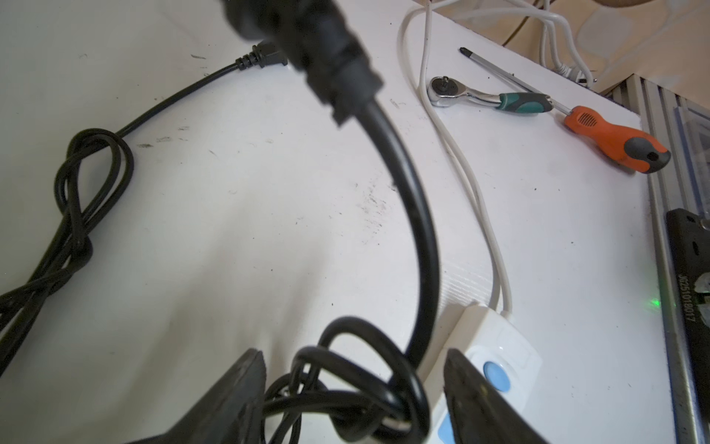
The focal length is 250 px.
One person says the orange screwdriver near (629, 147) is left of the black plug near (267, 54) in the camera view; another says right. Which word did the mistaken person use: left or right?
left

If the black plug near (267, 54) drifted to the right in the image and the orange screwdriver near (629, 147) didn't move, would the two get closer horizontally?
yes

